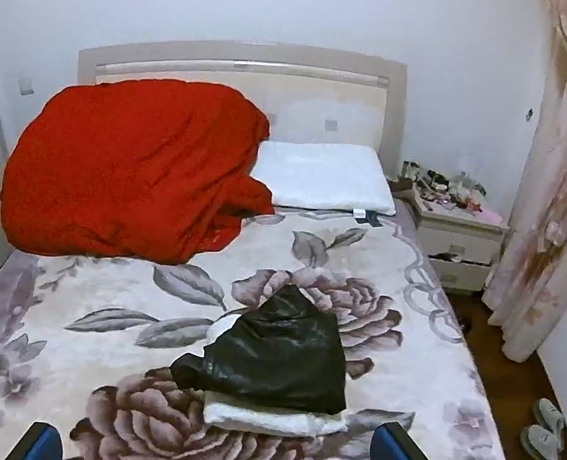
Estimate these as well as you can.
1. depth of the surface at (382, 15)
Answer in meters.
I'd estimate 1.50 meters.
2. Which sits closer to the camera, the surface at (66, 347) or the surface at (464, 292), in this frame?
Should be the surface at (66, 347).
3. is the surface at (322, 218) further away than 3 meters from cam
No
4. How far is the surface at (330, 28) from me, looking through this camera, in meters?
The camera is 1.53 meters from the surface at (330, 28).
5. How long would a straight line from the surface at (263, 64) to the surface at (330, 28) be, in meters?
The distance is about 0.35 meters.
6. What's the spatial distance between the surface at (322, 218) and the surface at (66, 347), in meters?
Around 0.96 meters, point to point.
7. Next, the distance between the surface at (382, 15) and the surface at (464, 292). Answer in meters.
Around 1.40 meters.
